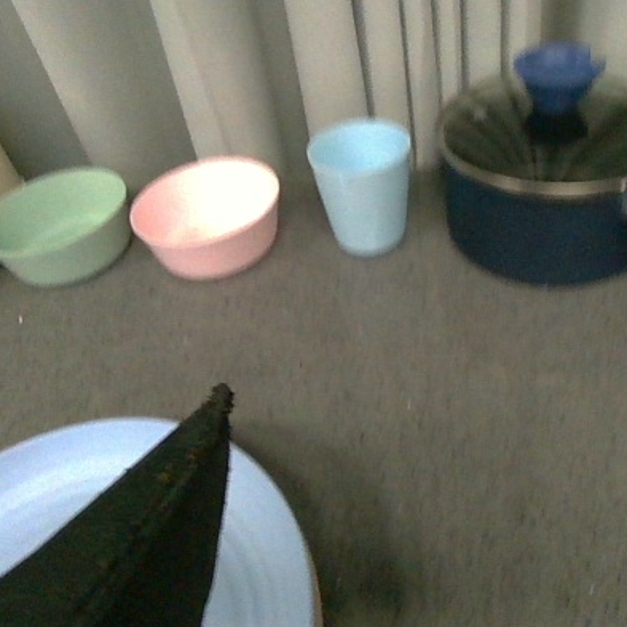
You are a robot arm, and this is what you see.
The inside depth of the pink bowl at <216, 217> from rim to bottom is 4.1 cm.
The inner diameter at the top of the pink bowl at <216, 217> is 10.4 cm.
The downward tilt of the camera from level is 42°.
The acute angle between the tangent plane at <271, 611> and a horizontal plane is 36°.
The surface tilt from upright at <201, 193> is 35°.
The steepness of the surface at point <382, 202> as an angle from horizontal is 83°.
